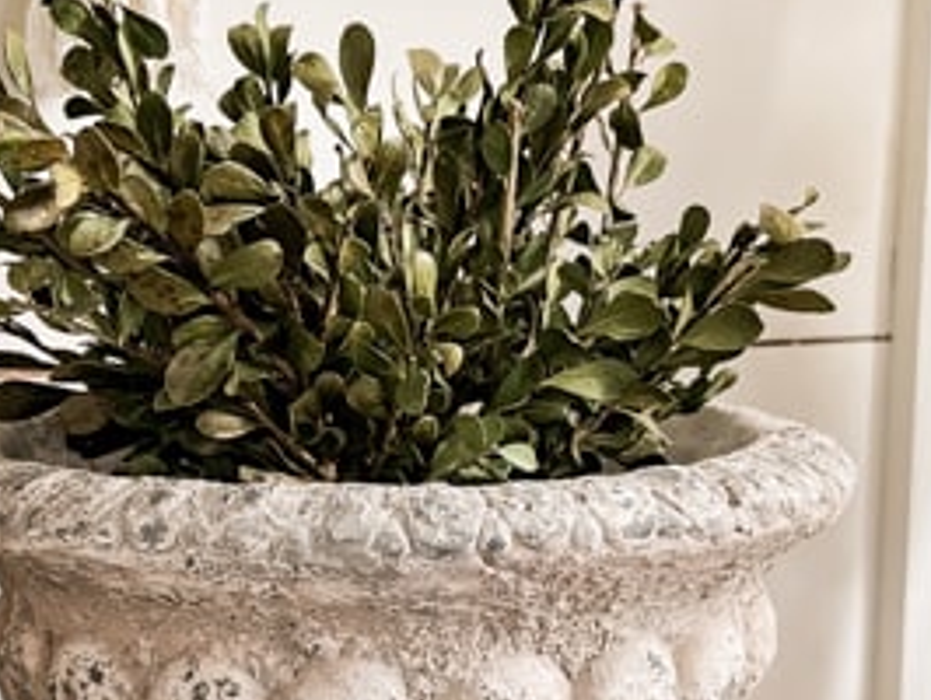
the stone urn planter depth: 0.737 metres.
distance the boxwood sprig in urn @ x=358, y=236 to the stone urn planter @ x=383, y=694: 0.133 metres.
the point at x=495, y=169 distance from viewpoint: 0.819 metres.
